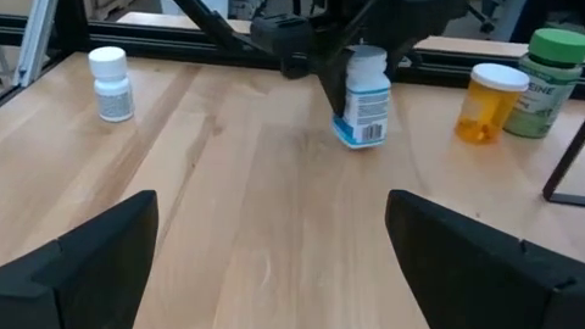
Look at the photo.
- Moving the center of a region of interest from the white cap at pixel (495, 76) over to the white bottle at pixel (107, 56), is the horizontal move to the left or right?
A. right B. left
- B
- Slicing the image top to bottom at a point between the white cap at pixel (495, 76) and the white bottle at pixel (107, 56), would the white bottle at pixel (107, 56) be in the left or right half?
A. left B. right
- A
